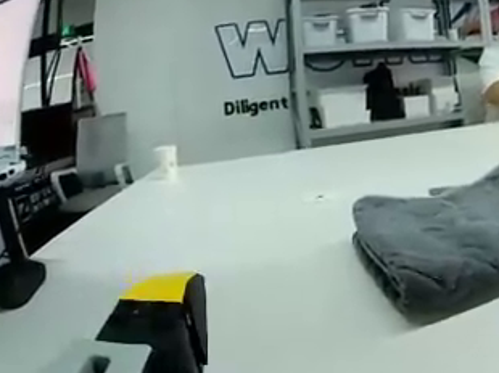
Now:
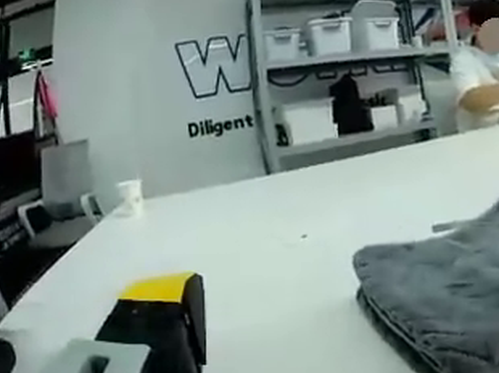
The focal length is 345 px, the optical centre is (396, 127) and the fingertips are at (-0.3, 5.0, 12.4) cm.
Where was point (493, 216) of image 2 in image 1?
[483, 183]
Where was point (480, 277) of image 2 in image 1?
[454, 225]
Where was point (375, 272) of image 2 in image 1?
[368, 216]
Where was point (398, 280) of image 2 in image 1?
[385, 222]
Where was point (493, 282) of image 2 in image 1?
[463, 229]
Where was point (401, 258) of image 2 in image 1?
[394, 207]
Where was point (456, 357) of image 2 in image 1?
[411, 275]
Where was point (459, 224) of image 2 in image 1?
[452, 188]
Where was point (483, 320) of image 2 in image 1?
[443, 253]
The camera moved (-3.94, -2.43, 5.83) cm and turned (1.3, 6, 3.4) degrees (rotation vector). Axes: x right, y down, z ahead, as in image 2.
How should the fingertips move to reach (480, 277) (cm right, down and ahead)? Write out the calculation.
Match in image 1: (454, 225)
Lens distortion: too large to triangulate
Depth by eye ≈ 25.0 cm
Right of the camera ≈ 6.7 cm
Down from the camera ≈ 12.0 cm
From the fingertips = (right, down, depth) - fingertips = (6.7, 12.0, 25.0) - (-0.3, 5.0, 12.4) = (7.0, 7.0, 12.6) cm
Would the fingertips close on that exact spot? no
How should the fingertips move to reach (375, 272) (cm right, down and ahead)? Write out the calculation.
Match in image 1: (368, 216)
Lens distortion: too large to triangulate
Depth by eye ≈ 27.5 cm
Right of the camera ≈ -1.8 cm
Down from the camera ≈ 12.4 cm
From the fingertips = (right, down, depth) - fingertips = (-1.8, 12.4, 27.5) - (-0.3, 5.0, 12.4) = (-1.5, 7.4, 15.1) cm
Would the fingertips close on that exact spot? no
